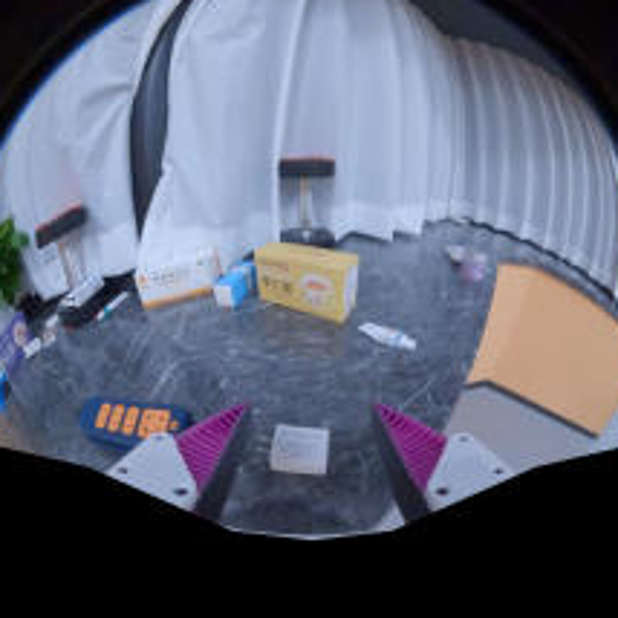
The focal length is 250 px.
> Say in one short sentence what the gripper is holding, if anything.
The gripper isn't holding anything.
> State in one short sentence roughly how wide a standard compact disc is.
A standard compact disc is about 12 centimetres across.
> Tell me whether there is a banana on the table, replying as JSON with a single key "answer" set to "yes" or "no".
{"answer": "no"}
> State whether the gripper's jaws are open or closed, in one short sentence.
The jaws are open.
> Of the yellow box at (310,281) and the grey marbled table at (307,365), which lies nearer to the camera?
grey marbled table
